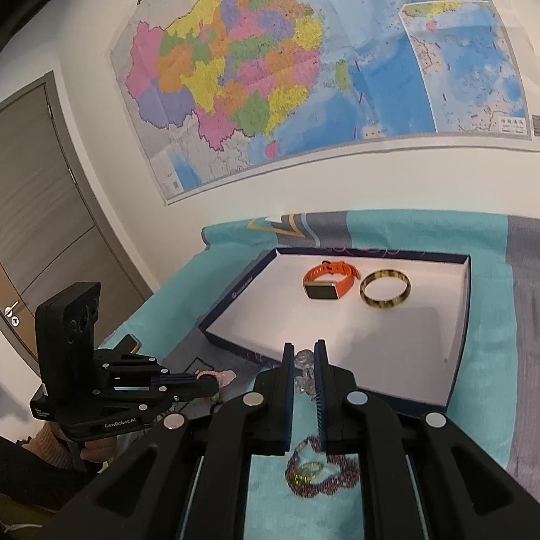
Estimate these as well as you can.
The depth of the orange watch is 0.31 m.
From the lens, the map @ 230,89 is about 0.35 m away.
The physical width of the orange watch comes out to 0.07 m.
